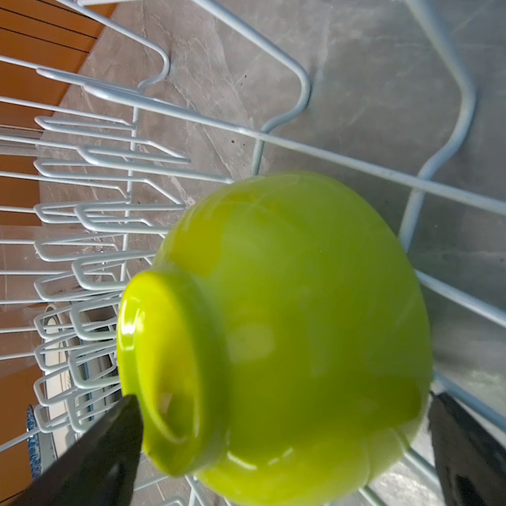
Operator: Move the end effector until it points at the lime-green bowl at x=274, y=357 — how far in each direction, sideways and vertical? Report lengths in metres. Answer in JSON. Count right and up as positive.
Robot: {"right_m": -0.001, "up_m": 0.025}
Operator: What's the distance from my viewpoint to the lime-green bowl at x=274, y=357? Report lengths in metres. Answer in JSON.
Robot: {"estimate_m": 0.079}
